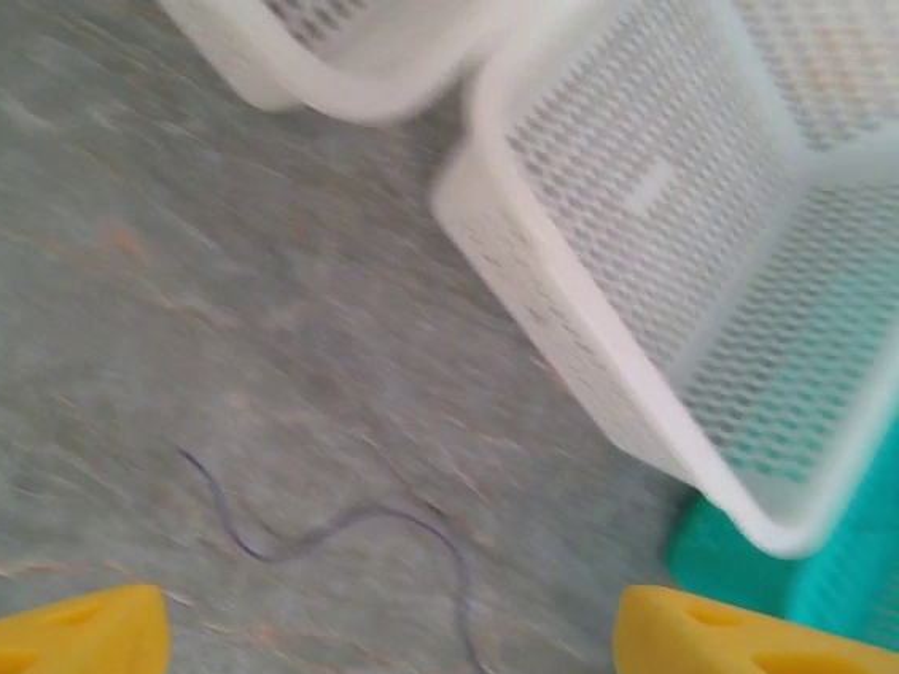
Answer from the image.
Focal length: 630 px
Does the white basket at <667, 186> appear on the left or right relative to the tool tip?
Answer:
right
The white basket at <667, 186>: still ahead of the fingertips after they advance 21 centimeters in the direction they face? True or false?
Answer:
True
